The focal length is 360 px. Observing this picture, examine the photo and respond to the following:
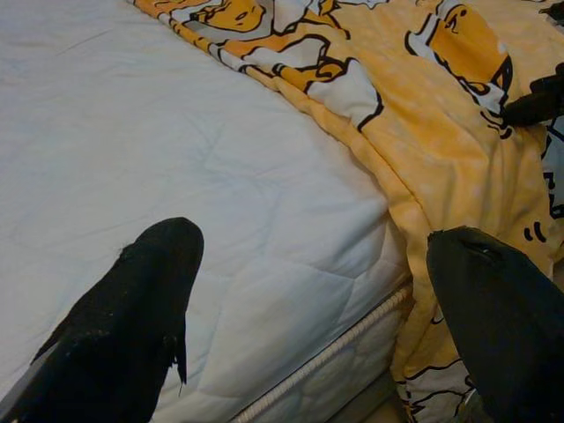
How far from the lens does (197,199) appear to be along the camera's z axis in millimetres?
349

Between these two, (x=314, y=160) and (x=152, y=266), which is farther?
(x=314, y=160)

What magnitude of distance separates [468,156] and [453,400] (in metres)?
0.377

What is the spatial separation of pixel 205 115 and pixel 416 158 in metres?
0.249

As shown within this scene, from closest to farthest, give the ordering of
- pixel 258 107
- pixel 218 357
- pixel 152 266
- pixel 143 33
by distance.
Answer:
pixel 152 266
pixel 218 357
pixel 258 107
pixel 143 33

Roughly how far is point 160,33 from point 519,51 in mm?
529

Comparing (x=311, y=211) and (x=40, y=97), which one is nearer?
(x=311, y=211)

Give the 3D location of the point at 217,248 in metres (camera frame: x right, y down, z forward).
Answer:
(-0.059, 0.030, 0.312)

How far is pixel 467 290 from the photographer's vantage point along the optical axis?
0.273ft

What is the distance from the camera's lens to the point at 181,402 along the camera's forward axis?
258 millimetres

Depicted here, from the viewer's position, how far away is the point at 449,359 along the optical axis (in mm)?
467

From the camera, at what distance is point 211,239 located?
318mm

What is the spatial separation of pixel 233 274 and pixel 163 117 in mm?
243

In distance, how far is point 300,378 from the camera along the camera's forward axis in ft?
1.081

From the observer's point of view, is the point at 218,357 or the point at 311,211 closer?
the point at 218,357

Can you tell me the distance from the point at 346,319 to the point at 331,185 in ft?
0.412

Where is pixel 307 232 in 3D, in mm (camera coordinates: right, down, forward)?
(19, 16, 316)

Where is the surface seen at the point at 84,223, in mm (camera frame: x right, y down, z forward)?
(-191, 9, 340)

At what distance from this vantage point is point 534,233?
0.402 m

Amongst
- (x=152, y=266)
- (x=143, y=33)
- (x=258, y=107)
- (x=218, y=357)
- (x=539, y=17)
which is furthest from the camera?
(x=143, y=33)

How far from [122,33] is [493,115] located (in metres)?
0.591

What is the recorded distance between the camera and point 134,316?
6.3 cm

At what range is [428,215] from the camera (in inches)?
12.37
